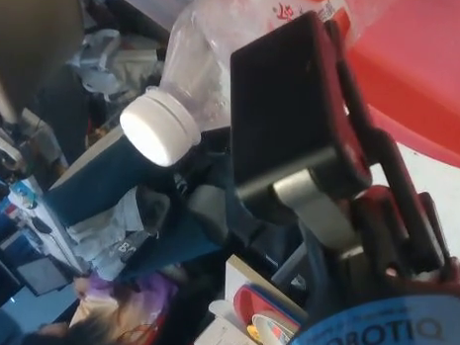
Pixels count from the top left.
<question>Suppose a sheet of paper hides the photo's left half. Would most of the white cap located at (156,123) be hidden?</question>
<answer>yes</answer>
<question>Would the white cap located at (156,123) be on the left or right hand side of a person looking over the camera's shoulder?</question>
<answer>left</answer>
